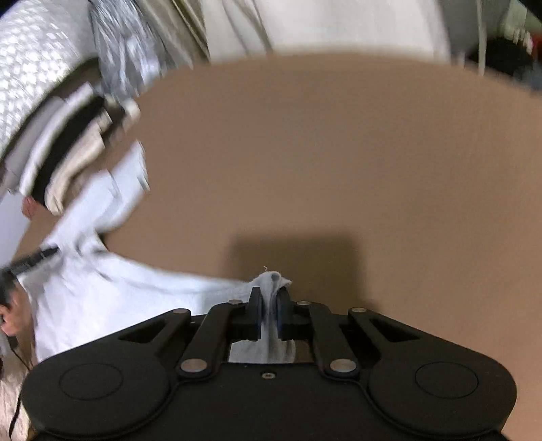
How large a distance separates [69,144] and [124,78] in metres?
0.672

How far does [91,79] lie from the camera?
2.446 feet

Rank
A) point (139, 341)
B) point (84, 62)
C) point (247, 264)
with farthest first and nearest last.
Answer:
point (84, 62) > point (247, 264) > point (139, 341)

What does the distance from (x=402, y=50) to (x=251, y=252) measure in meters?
0.586

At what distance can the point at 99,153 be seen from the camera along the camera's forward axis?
47.1cm

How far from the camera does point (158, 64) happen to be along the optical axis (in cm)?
86.0

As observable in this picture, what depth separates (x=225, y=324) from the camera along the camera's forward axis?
8.1 cm

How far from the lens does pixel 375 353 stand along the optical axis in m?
0.061

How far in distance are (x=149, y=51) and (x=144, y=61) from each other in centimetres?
5.1

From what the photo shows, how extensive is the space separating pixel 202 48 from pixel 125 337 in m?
1.231

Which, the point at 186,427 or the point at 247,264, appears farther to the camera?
the point at 247,264

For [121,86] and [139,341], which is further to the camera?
[121,86]

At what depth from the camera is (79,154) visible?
1.396ft

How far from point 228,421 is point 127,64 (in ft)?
4.029

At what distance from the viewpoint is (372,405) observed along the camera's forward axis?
4.1cm

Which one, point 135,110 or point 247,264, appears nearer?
point 247,264

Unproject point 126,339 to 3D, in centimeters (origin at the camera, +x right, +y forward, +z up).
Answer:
(-4.4, 6.9, -3.4)

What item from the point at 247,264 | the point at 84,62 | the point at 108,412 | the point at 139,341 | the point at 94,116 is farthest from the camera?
the point at 84,62

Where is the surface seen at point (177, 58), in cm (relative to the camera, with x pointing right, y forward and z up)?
(-37.8, 88.0, 77.9)

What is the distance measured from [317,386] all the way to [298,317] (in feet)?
0.153

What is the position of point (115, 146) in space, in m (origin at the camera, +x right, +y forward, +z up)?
(-0.317, 0.458, 0.191)

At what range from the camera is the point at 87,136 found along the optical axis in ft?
1.417

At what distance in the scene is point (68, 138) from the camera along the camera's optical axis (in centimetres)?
40.4
